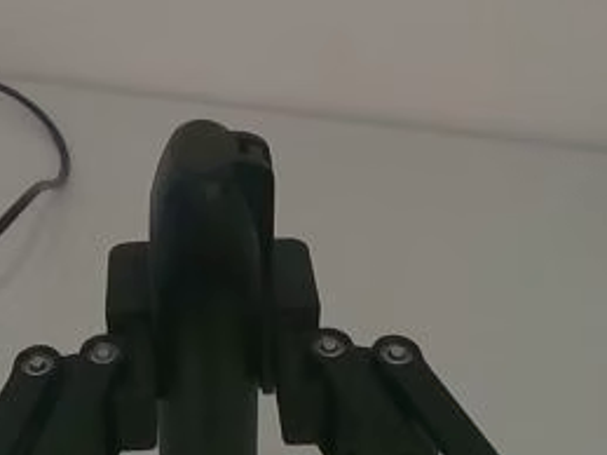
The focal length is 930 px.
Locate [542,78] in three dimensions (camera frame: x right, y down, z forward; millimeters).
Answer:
(134, -86, 544)

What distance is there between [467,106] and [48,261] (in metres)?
0.269

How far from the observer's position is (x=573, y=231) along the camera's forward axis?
1.529ft

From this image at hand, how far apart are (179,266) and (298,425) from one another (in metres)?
0.033

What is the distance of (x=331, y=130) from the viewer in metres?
0.539

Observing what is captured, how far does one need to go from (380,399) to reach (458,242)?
1.010ft

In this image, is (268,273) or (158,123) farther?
(158,123)

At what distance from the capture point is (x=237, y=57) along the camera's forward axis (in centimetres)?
54.8

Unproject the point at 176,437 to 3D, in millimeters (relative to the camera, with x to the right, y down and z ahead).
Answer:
(-22, 36, 163)

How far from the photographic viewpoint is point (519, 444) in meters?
0.352

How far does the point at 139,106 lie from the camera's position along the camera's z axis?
53.3 cm

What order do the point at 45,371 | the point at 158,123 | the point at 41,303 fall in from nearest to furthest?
the point at 45,371
the point at 41,303
the point at 158,123

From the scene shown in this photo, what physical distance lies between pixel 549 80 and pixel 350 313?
219mm

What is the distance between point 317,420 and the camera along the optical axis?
15.7cm

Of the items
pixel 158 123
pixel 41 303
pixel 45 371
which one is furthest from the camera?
pixel 158 123

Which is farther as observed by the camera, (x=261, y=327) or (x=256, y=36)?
(x=256, y=36)

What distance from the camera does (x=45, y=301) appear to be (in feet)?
1.295

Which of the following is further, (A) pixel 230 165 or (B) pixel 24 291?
(B) pixel 24 291

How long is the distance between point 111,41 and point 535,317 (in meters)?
0.292

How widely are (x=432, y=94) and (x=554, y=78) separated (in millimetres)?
67

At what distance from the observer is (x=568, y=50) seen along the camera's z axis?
1.749ft

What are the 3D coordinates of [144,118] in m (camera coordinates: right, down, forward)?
(-0.091, -0.062, 0.520)

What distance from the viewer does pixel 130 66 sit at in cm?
55.6
